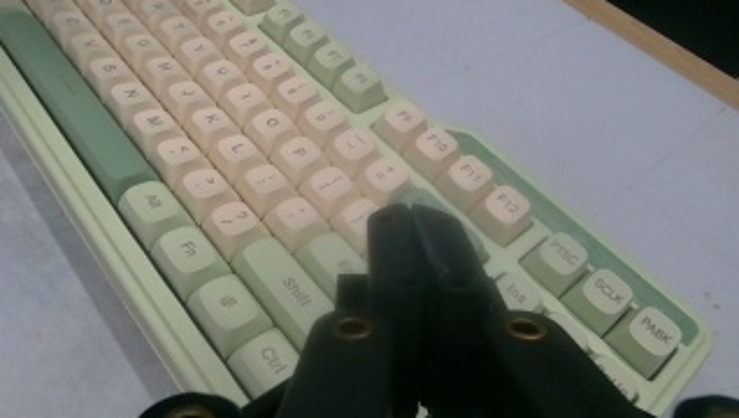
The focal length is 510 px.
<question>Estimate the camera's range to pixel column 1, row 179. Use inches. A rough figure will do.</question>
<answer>8 inches.</answer>
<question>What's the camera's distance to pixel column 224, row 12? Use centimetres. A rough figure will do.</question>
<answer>24 centimetres.</answer>
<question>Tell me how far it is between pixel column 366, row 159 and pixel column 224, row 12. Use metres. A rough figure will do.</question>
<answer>0.11 metres.</answer>
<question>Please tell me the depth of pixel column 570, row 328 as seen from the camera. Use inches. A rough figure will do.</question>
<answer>6 inches.</answer>
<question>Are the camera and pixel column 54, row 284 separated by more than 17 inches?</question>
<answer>No.</answer>
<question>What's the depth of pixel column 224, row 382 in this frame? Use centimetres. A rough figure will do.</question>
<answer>14 centimetres.</answer>
